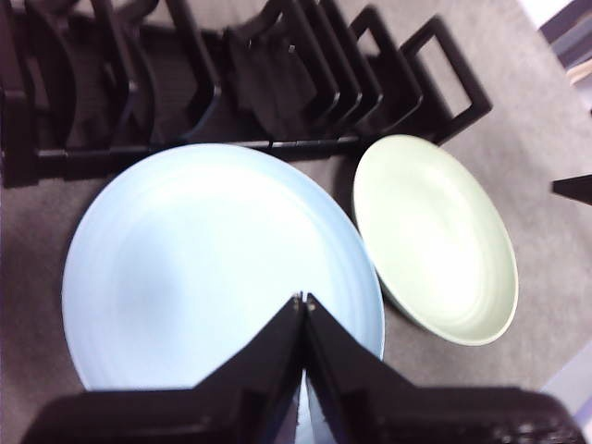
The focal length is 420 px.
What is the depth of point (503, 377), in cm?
37.6
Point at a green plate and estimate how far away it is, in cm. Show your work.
Location: (435, 236)
Opposite edges: (391, 136), (481, 344)
Apparent span = √((481 − 391)² + (344 − 136)²) = 227 px
True span ≈ 19.9 cm
Depth = focal length × true span / apparent span = 420 × 19.9 / 227 = 36.8 cm
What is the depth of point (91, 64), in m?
0.274
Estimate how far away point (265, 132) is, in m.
0.322
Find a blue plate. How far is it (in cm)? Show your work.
Location: (214, 268)
Opposite edges: (61, 286), (360, 240)
Apparent span = √((360 − 61)² + (286 − 240)²) = 303 px
True span ≈ 19.6 cm
Depth = focal length × true span / apparent span = 420 × 19.6 / 303 = 27.2 cm
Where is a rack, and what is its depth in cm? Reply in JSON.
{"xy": [241, 83], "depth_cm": 33.1}
